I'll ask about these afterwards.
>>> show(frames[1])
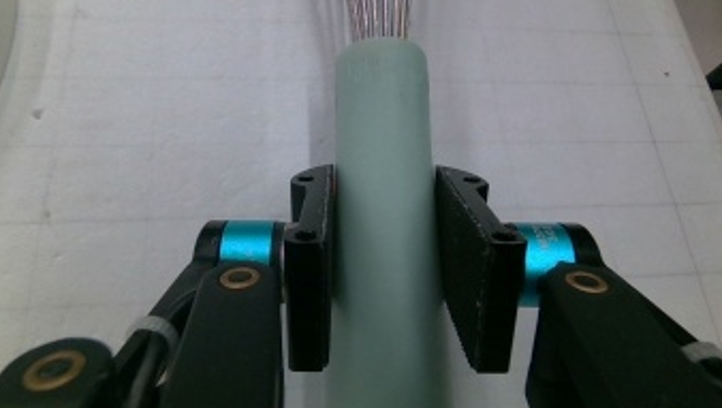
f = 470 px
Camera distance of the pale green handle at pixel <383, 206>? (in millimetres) 82
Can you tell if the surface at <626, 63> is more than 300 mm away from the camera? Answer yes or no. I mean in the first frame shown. No.
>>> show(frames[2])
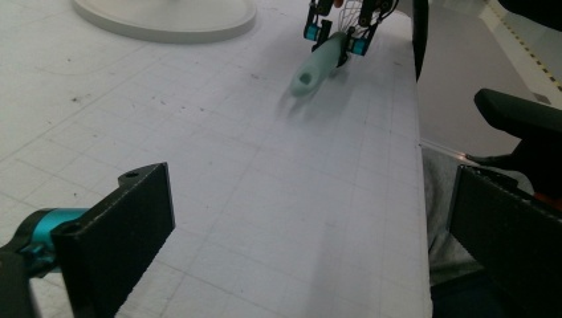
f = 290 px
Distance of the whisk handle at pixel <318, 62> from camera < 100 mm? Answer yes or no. No.
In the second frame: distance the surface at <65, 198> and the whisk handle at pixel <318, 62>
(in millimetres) 203
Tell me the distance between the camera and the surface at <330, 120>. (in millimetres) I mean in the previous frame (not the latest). 125
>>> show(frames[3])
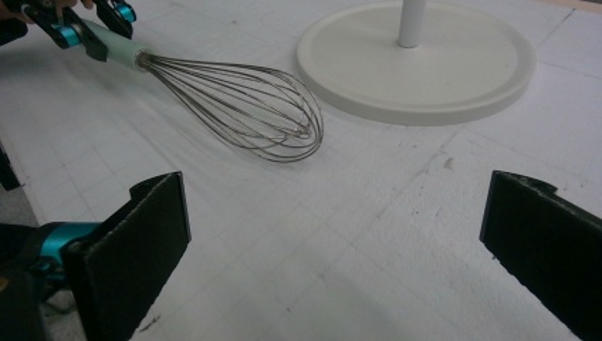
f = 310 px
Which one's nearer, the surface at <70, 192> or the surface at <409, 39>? surface at <70, 192>
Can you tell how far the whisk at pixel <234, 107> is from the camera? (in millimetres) 259
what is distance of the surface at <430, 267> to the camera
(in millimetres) 154
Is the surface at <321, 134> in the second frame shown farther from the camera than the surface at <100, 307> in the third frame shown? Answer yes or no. Yes.
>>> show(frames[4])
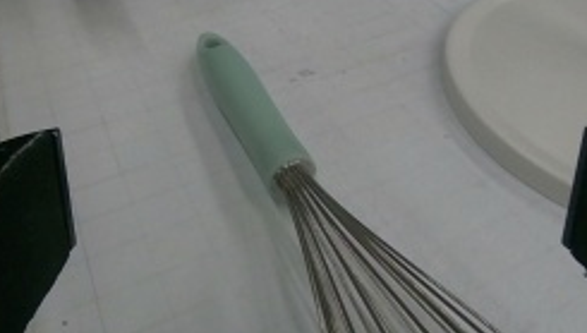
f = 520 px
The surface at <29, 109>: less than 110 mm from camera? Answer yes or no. No.
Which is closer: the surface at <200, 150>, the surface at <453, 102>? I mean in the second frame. surface at <200, 150>
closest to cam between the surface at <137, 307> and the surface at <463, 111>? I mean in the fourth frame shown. surface at <137, 307>
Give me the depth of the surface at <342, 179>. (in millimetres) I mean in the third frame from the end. 200
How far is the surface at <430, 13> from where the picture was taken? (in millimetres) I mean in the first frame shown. 143
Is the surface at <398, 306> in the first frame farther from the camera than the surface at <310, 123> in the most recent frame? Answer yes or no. No.
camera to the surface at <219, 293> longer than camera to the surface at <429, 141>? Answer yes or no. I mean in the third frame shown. No.
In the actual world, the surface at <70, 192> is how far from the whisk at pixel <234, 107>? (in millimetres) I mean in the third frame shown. 133
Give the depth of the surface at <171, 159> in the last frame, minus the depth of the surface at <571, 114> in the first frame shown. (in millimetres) 105
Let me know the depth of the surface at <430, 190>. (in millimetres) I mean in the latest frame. 232
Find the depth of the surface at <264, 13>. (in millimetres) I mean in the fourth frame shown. 335
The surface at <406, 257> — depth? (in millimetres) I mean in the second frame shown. 166
